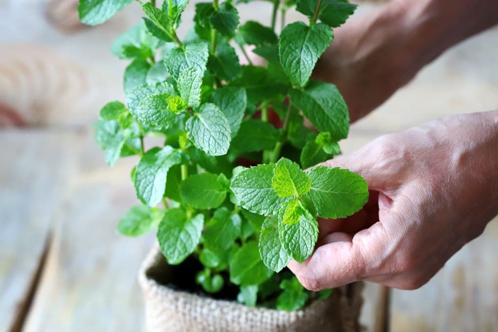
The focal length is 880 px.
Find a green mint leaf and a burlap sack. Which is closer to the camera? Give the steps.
Green mint leaf: at (336, 192), depth ≈ 48.8 cm
Burlap sack: at (236, 313), depth ≈ 56.3 cm
Comparison: 48.8 < 56.3
Closer: green mint leaf
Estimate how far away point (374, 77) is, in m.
0.652
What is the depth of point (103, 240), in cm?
79.2
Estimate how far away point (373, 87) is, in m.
0.656
